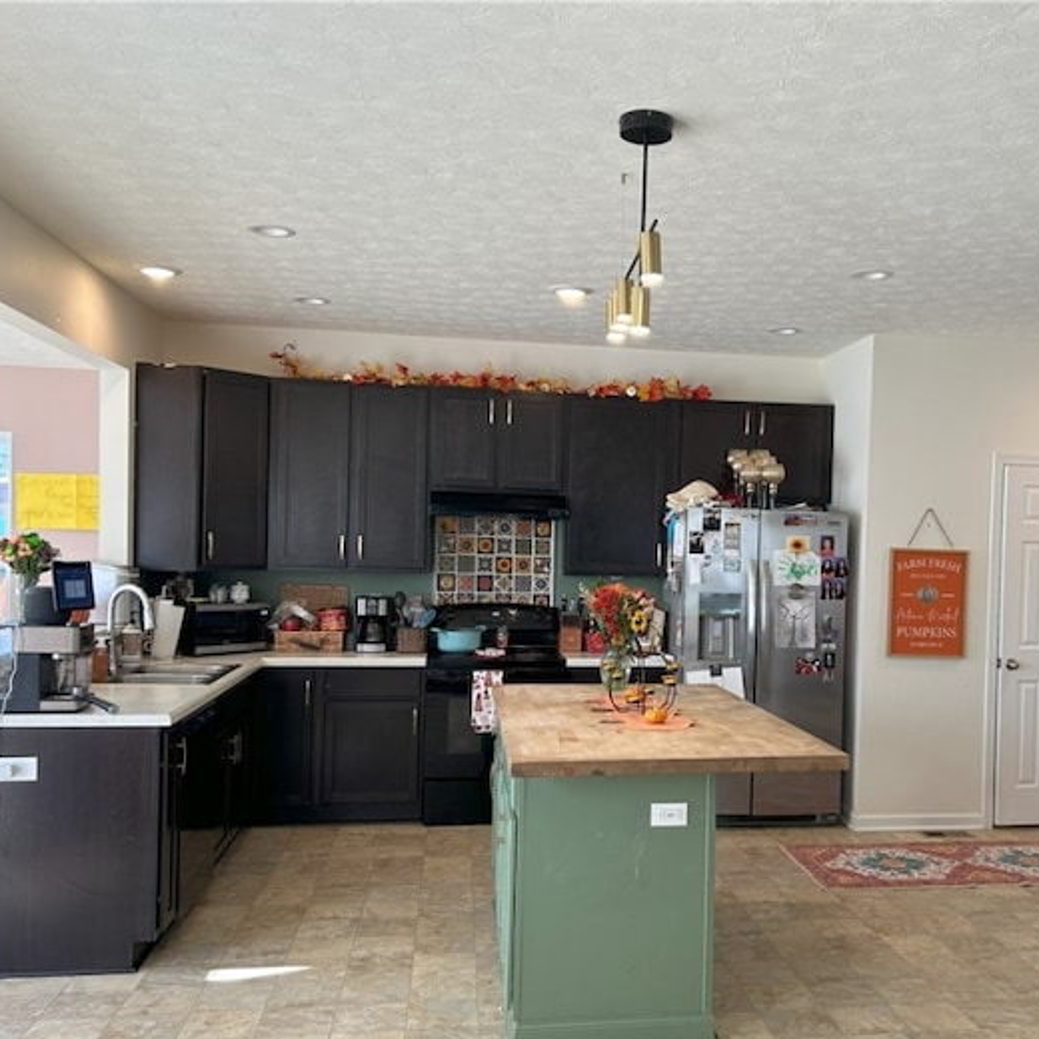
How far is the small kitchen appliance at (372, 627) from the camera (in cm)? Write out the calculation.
Opposite edges: (374, 595), (374, 652)
Physical span ≈ 33.1 cm
Span in pixels = 652 - 595 = 57 px
Focal length ≈ 1000 px
Distance = focal length × physical span / span in pixels = 1000 × 33.1 / 57 = 580.7 cm
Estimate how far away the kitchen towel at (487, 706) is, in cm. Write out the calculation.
Opposite edges: (488, 669), (480, 734)
Physical span ≈ 35.1 cm
Span in pixels = √((488 - 480)² + (734 - 669)²) = 65 px
Distance = focal length × physical span / span in pixels = 1000 × 35.1 / 65 = 540.0 cm
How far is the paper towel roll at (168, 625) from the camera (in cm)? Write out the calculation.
Opposite edges: (170, 599), (166, 660)
Physical span ≈ 30.5 cm
Span in pixels = √((170 - 166)² + (660 - 599)²) = 61 px
Distance = focal length × physical span / span in pixels = 1000 × 30.5 / 61 = 500.0 cm
